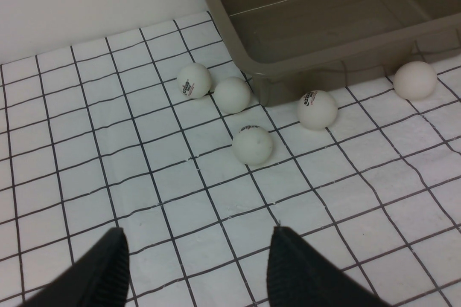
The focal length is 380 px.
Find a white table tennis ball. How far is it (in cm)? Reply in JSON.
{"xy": [317, 108], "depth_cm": 38.6}
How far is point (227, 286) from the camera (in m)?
0.334
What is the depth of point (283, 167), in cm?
39.1
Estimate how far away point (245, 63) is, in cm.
35.2
